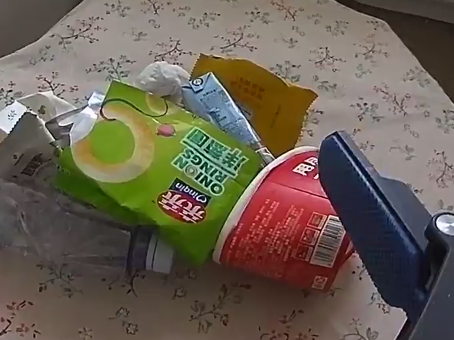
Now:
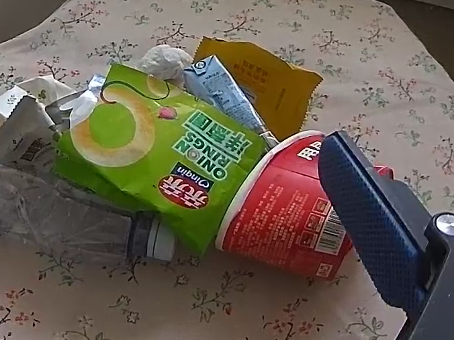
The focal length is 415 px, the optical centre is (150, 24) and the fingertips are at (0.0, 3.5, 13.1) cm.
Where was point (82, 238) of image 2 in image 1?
[82, 251]
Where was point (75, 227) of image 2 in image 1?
[75, 241]
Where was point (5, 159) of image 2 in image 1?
[5, 174]
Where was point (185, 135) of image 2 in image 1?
[183, 151]
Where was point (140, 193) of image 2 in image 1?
[139, 208]
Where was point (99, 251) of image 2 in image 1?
[99, 264]
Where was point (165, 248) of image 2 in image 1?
[163, 261]
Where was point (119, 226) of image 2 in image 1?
[119, 240]
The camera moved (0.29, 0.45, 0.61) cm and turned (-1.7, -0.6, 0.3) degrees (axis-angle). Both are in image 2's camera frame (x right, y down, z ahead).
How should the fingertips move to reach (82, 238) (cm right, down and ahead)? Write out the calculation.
Match in image 1: (82, 251)
Lens distortion: too large to triangulate
Estimated depth ≈ 26.2 cm
Right of the camera ≈ -4.8 cm
Down from the camera ≈ 15.1 cm
Offset = (right, down, depth) − fingertips = (-4.8, 15.1, 26.2) − (0.0, 3.5, 13.1) = (-4.8, 11.6, 13.1) cm
Is that point where the fingertips would close? no
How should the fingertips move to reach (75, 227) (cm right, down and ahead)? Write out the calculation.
Match in image 1: (75, 241)
Lens distortion: too large to triangulate
Estimated depth ≈ 26.4 cm
Right of the camera ≈ -5.3 cm
Down from the camera ≈ 14.3 cm
Offset = (right, down, depth) − fingertips = (-5.3, 14.3, 26.4) − (0.0, 3.5, 13.1) = (-5.3, 10.8, 13.3) cm
Is that point where the fingertips would close? no
